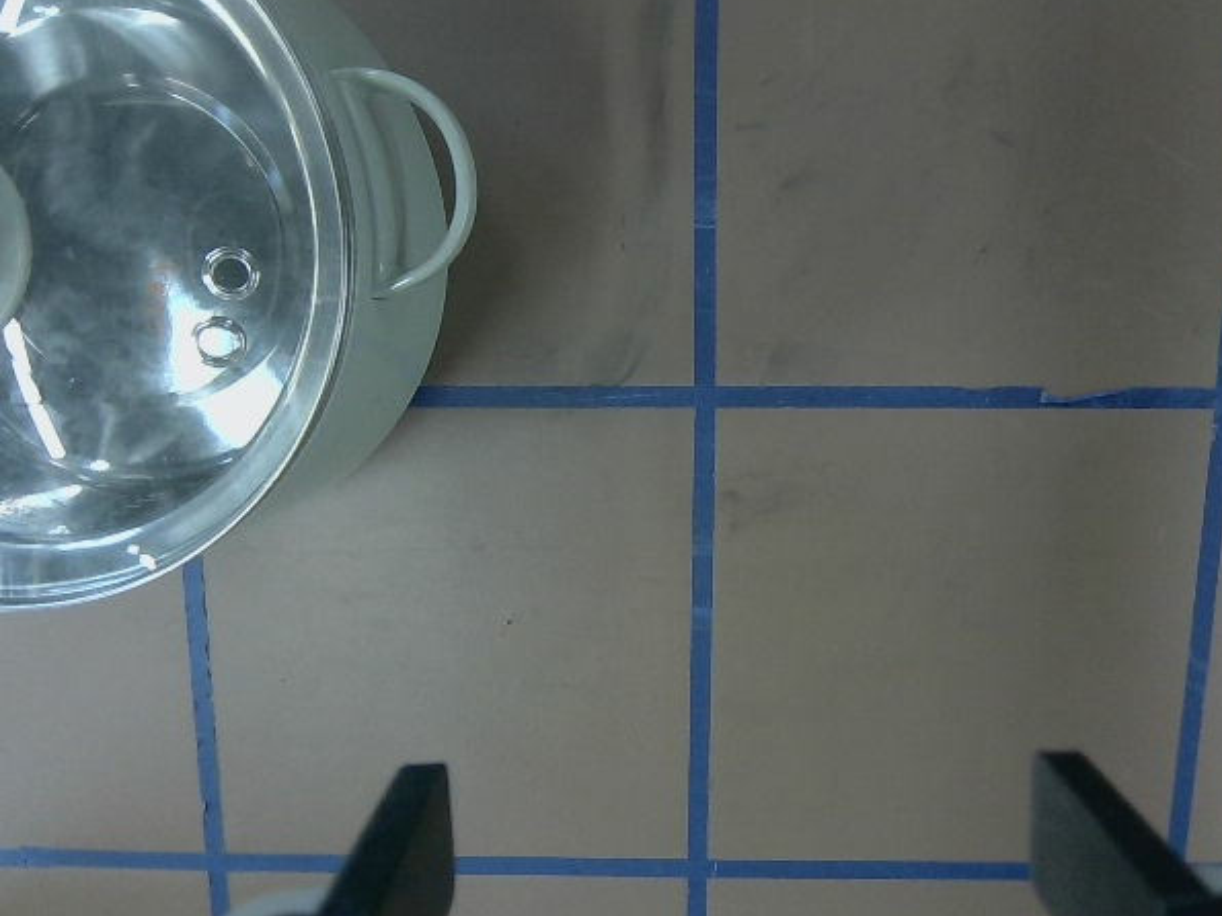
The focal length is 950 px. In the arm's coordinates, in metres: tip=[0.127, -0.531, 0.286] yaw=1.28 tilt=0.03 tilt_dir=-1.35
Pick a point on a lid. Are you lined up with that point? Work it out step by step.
Lid: at (144, 327)
Spot straight below the gripper: (706, 487)
Gap right in the image ~ -0.207 m
Gap up in the image ~ 0.077 m
Image right, in the arm's axes = (cos(yaw), sin(yaw)) = (cos(1.28), sin(1.28)) = (0.287, 0.958)
Image up, in the arm's axes = (-sin(yaw), cos(yaw)) = (-0.958, 0.287)
Move = gap right * image right + gap up * image up = -0.207 * (0.287, 0.958) + 0.077 * (-0.958, 0.287) = (-0.133, -0.176) m
Goal = tip + move = (0.127, -0.531) + (-0.133, -0.176) = (-0.006, -0.707) m
Distance to move = sqrt((-0.133)**2 + (-0.176)**2) = 0.221 m
Lined up (within 0.02 m)? 0.221 >= 0.02, so no
